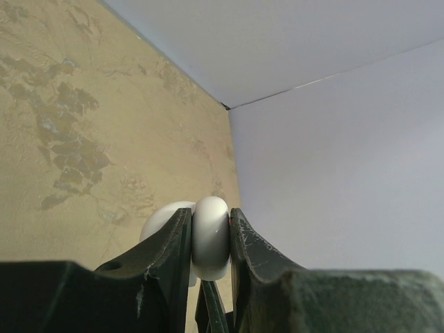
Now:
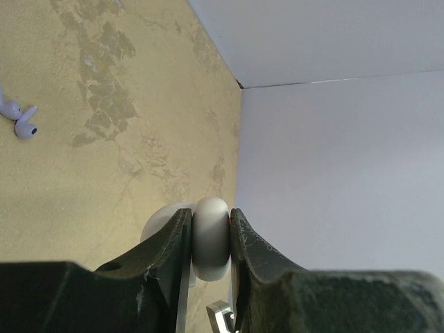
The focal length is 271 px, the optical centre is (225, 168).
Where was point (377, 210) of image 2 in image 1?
[391, 202]
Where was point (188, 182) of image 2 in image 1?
hidden
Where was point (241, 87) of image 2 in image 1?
[227, 109]
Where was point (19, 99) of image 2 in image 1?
out of view
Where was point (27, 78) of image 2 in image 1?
out of view
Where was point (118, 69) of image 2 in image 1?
[82, 124]
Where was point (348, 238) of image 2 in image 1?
[368, 238]
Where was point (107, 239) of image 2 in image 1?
hidden
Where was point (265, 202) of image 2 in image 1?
[274, 217]
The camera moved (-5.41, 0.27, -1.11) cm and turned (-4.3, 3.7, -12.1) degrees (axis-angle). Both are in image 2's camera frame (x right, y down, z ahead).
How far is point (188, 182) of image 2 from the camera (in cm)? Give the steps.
Match in image 1: hidden, so can't triangulate
Depth ~ 53.3 cm
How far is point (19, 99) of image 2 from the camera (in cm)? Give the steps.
Match in image 1: out of view, so can't triangulate
Depth ~ 23.4 cm
